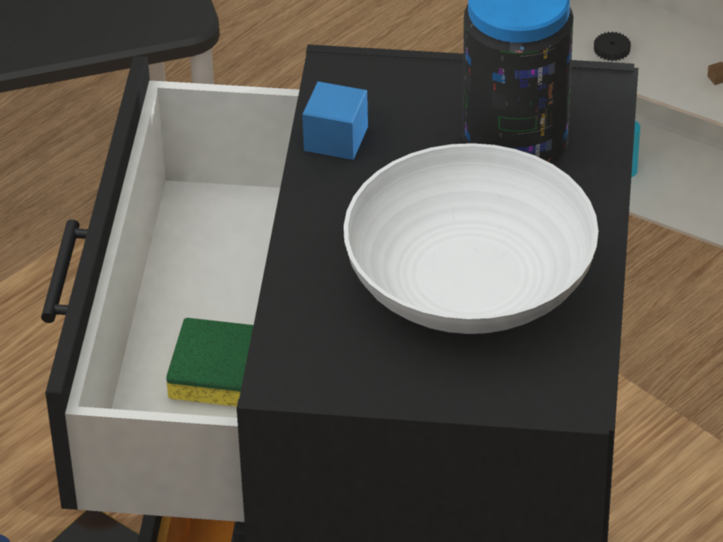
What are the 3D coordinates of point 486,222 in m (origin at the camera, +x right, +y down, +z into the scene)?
(0.094, -0.036, 2.149)

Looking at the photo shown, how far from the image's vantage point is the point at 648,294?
3929 mm

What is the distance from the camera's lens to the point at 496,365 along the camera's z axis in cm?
205.3

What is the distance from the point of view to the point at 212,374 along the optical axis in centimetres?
220.8

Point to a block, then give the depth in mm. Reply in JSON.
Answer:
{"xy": [335, 120], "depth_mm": 2187}

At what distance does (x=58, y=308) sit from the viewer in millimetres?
2203

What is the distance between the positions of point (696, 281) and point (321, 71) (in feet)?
5.71

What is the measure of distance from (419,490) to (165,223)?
1.349ft

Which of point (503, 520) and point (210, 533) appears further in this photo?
point (210, 533)

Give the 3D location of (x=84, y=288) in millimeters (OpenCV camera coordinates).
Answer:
(-206, 13, 2131)

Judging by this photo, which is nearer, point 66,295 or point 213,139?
point 213,139

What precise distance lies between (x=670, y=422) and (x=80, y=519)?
576 mm

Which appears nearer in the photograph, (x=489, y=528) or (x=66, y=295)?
(x=489, y=528)

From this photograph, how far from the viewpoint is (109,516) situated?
2.70m

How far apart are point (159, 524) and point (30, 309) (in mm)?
438

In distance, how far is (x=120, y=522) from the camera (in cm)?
269.4

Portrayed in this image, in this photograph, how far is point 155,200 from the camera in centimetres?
235.8

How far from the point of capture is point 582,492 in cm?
204.9
